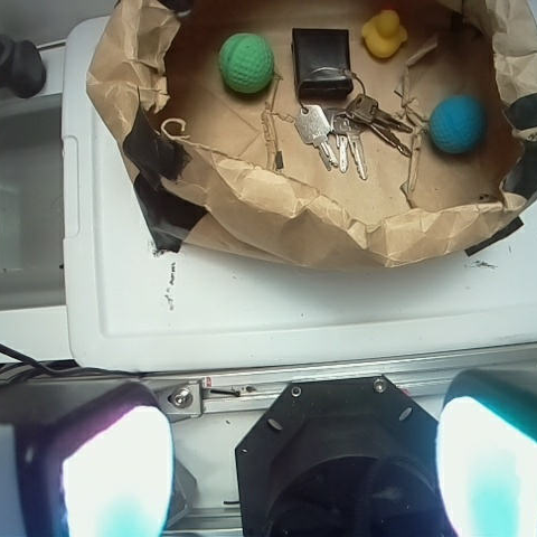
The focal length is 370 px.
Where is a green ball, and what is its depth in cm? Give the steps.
Pixel: (245, 63)
Opposite edges: (246, 33), (246, 94)
Apparent span = 94 - 33 = 61 px
Physical span ≈ 4.2 cm
Distance = focal length × physical span / apparent span = 370 × 4.2 / 61 = 25.5 cm
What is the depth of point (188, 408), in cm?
27.5
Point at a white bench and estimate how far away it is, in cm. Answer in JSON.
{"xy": [321, 302], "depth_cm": 28.0}
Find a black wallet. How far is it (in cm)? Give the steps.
Pixel: (321, 58)
Opposite edges: (321, 29), (323, 99)
Apparent span = √((323 - 321)² + (99 - 29)²) = 70 px
Physical span ≈ 5.1 cm
Distance = focal length × physical span / apparent span = 370 × 5.1 / 70 = 27.0 cm
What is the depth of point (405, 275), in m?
0.280
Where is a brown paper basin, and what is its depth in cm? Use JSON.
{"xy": [286, 218], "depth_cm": 17.6}
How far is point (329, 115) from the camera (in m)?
0.285
